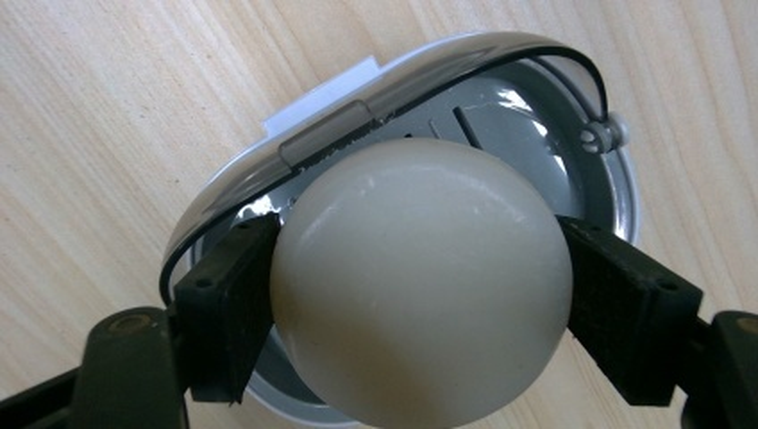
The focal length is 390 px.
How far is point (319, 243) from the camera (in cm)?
7.5
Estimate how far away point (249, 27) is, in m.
0.132
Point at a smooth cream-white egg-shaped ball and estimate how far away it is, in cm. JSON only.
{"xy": [421, 276], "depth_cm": 7.5}
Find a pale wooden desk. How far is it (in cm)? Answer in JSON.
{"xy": [109, 117], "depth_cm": 13.8}
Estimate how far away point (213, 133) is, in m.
0.141
